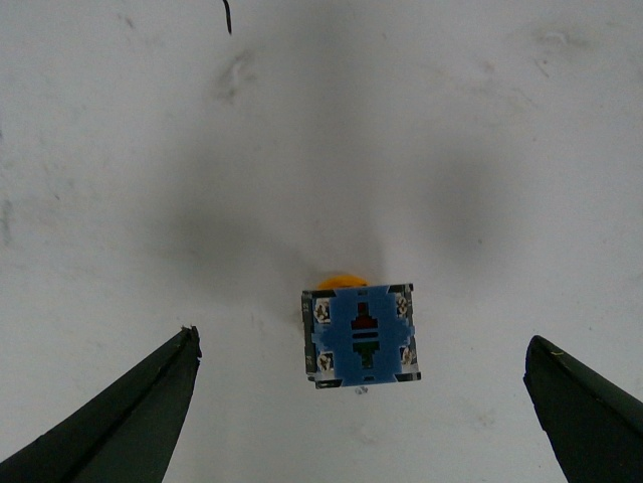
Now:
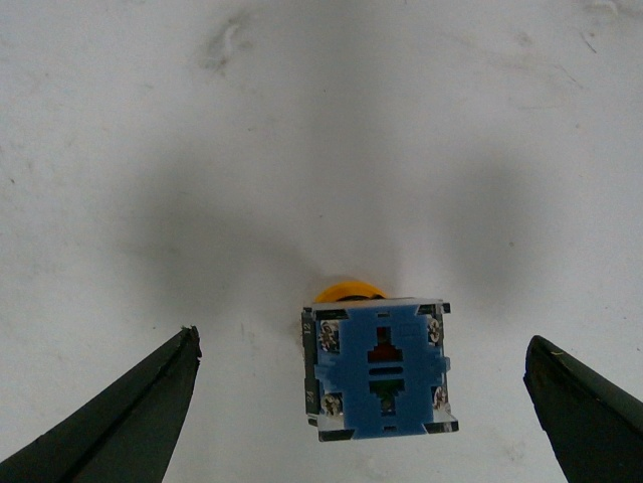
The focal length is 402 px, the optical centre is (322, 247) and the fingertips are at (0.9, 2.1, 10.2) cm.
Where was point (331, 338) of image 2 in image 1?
[323, 312]
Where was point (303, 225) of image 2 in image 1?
[302, 229]
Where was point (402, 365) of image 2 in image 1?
[377, 331]
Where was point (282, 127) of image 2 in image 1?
[283, 146]
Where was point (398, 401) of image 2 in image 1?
[375, 358]
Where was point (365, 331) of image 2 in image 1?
[349, 306]
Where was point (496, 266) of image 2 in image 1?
[467, 260]
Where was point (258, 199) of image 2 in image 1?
[263, 208]
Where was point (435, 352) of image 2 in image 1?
[402, 321]
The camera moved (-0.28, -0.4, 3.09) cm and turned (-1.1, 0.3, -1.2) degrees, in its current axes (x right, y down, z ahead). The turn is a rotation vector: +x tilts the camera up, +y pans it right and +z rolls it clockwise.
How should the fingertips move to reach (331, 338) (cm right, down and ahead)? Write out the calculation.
Match in image 1: (323, 312)
Lens distortion: small
Corrected for the turn = (323, 312) rotated by (1.1, -0.3, 1.2) degrees = (320, 304)
Parallax in y = 304 - 338 = -34 px
Pixels from centre = 304 - 247 = 57 px
Depth = (focal length × move down - pixels from centre × move ahead) / parallax = (402 × (-0.4) - 57 × 3.09) / (-34) = (-160.8 - 176.13) / (-34) = -336.93 / (-34) = 9.9 cm
Right of the camera = (x - centre x) × depth / focal length = (331 - 322) × 9.9 / 402 = 0.2 cm
Down from the camera = (y - centre y) × depth / focal length = (338 - 247) × 9.9 / 402 = 2.2 cm
Offset = (right, down, depth) - fingertips = (0.2, 2.2, 9.9) - (0.9, 2.1, 10.2) = (-0.7, 0.1, -0.3) cm
If I closed now, would that point be between the fingertips? yes
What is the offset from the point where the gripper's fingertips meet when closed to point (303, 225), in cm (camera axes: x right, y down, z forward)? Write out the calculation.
Match in image 1: (302, 229)
Lens distortion: small
Corrected for the turn = (302, 229) rotated by (1.1, -0.3, 1.2) degrees = (300, 221)
Parallax in y = 221 - 225 = -4 px, too small to triangulate
Depth by eye ≈ 17.1 cm
Right of the camera = (x - centre x) × depth / focal length = (303 - 322) × 17.1 / 402 = -0.8 cm
Down from the camera = (y - centre y) × depth / focal length = (225 - 247) × 17.1 / 402 = -0.9 cm
Offset = (right, down, depth) - fingertips = (-0.8, -0.9, 17.1) - (0.9, 2.1, 10.2) = (-1.7, -3.0, 6.9) cm
If I closed now, would that point be between the fingertips? no
